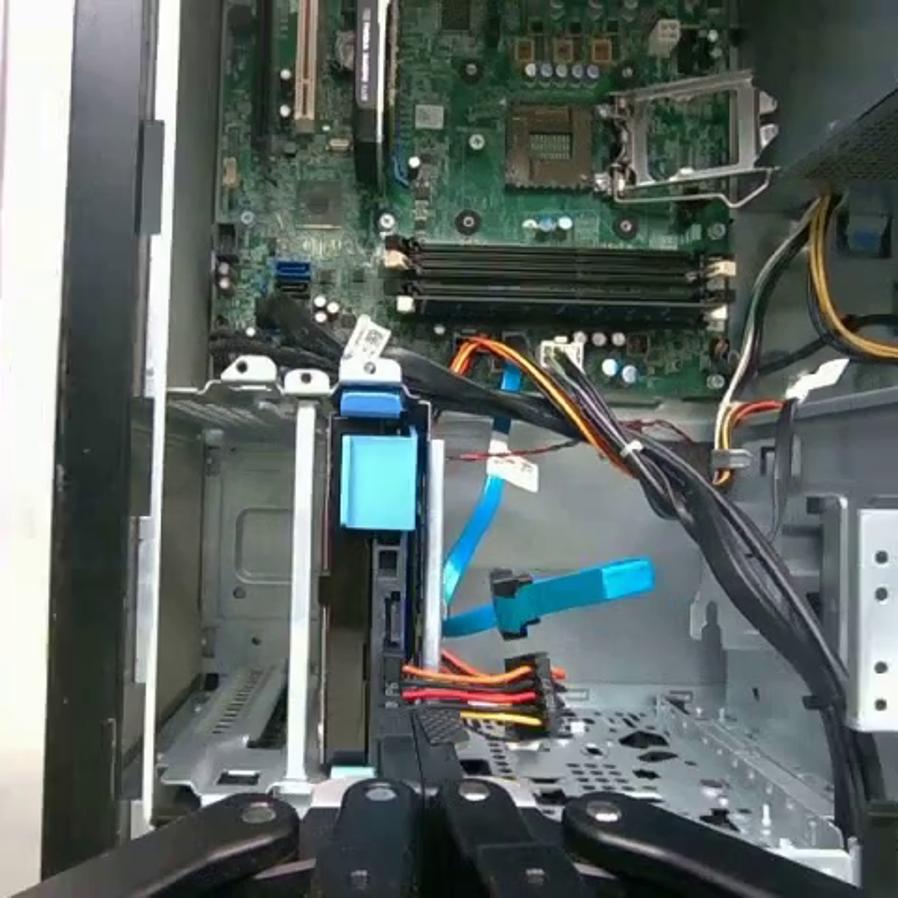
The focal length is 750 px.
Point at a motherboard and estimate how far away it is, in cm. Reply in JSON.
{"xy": [418, 148], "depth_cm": 34.2}
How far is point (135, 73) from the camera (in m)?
0.19
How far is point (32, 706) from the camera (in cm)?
35.4
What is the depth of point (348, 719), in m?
0.20
